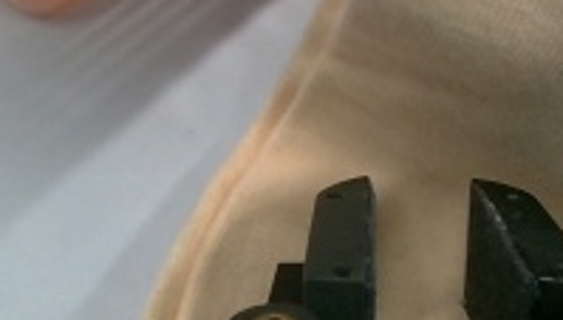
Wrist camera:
nearest pick (the point at (241, 295), the point at (273, 52)):
The point at (241, 295).
the point at (422, 310) z-depth:
10 cm.
farther target (the point at (405, 298), the point at (236, 49)):
The point at (236, 49).
the point at (408, 276) distance from viewpoint:
10 cm.
